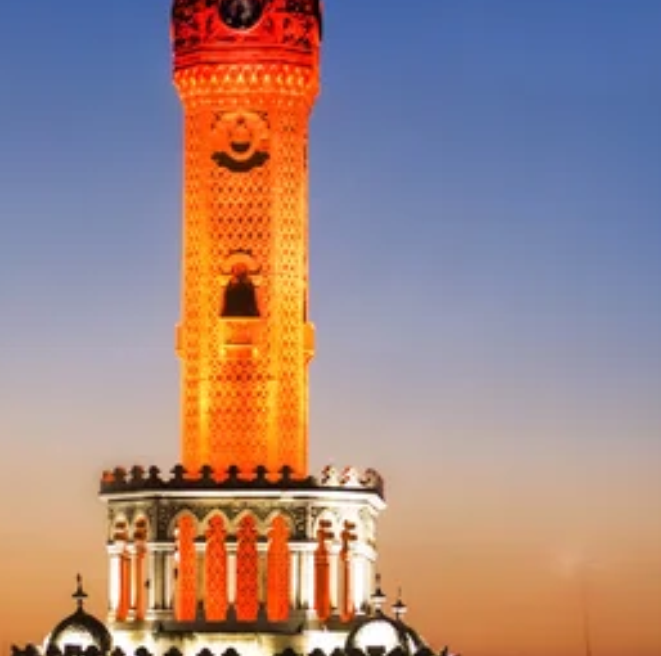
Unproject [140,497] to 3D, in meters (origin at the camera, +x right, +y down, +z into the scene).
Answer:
(-3.17, 2.83, 46.68)

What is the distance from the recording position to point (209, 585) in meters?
46.5

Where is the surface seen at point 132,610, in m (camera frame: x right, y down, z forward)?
(-3.32, 4.75, 47.02)

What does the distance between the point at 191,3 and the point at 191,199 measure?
3.44 m

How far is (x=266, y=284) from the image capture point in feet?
157

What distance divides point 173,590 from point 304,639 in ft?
7.77

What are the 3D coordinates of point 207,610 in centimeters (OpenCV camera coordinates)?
(-204, 469, 4637)

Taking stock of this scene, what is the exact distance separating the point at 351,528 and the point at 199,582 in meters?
2.69

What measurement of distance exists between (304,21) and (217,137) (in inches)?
100

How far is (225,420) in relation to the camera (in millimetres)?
47433

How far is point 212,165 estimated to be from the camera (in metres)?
48.1

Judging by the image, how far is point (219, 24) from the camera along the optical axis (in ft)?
158

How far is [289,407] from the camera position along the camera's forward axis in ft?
156

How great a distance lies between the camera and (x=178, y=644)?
46048mm

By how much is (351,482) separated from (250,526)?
6.01ft

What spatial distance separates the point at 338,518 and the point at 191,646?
3.23 meters

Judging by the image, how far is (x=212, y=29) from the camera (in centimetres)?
4827

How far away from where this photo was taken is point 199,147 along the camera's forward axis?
48.2 meters
